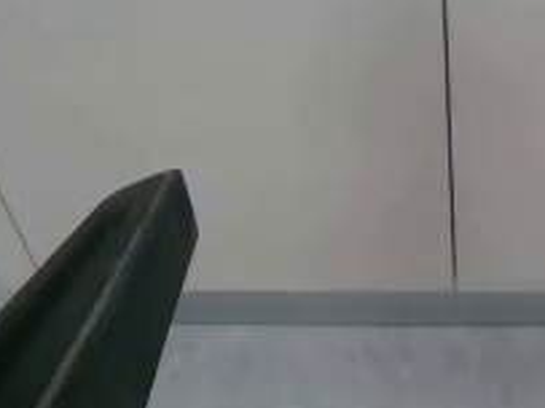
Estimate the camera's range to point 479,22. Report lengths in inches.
That's 25.5 in.
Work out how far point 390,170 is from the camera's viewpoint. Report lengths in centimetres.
I'd say 76.3 cm.
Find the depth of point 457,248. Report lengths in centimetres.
Around 81.9 cm.
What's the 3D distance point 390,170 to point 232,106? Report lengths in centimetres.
14.5 cm
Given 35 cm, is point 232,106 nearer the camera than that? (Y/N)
N
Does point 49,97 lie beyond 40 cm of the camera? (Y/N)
Y
